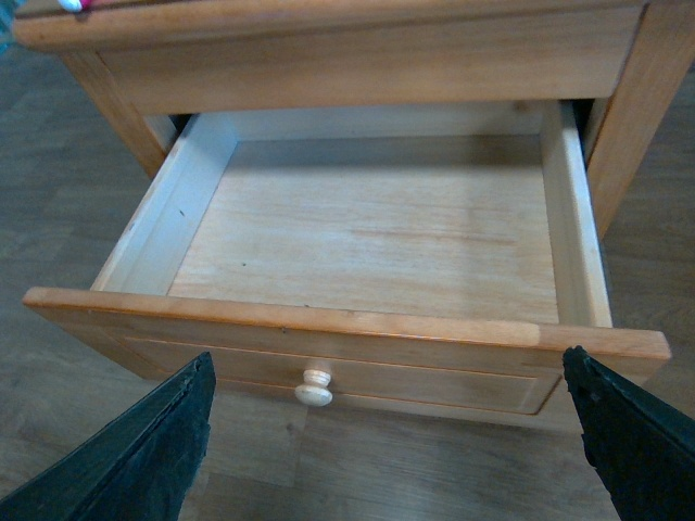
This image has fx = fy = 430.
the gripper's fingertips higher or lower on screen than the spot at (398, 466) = higher
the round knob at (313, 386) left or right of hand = left
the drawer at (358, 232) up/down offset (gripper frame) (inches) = down: 4
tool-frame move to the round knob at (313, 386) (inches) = left: 1; down: 5; forward: 5
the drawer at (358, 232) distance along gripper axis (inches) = 11
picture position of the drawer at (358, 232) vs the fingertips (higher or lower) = higher
